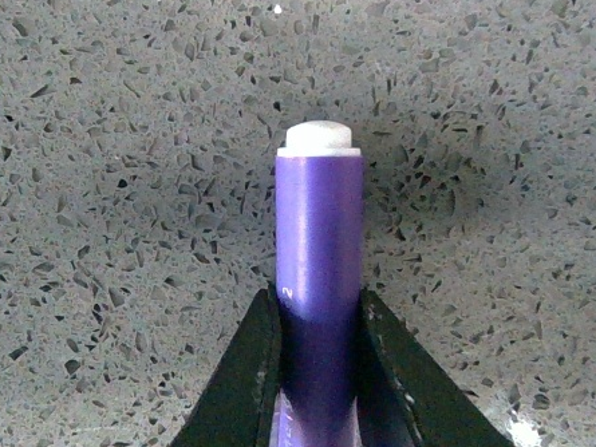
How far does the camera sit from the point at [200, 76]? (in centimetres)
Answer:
The point at [200, 76] sits about 10.0 cm away.
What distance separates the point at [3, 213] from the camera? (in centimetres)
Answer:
Its depth is about 10.0 cm.
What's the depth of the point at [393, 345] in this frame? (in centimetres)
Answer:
About 8.5 cm from the camera.
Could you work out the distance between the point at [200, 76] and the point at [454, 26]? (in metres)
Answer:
approx 0.050 m
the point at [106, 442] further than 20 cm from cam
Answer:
No.
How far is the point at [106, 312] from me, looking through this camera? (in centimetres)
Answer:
10.4 cm.
